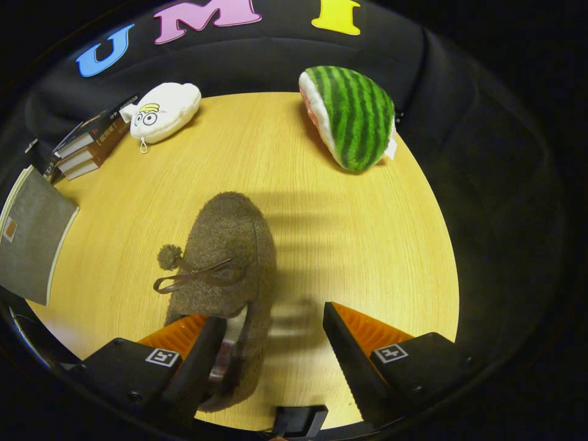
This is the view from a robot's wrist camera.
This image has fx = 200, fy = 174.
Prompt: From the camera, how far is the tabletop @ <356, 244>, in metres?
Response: 0.217 m

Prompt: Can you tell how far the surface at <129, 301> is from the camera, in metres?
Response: 0.168 m

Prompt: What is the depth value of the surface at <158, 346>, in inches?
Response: 2.6 in

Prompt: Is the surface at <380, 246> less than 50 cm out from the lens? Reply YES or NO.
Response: YES

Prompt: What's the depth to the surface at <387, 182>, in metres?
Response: 0.274 m

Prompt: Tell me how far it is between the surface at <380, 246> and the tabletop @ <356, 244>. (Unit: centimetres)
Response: 2.9 cm

